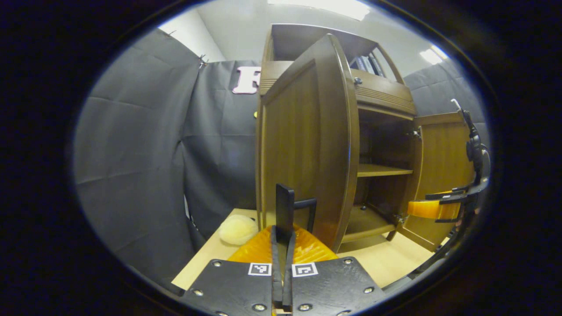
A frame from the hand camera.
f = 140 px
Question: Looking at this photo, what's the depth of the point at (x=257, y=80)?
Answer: Looks like 41.6 cm.

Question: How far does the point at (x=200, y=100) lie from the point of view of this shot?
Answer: Roughly 38.8 cm from the viewpoint.

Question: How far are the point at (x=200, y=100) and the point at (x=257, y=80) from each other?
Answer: It comes to 21.5 cm.

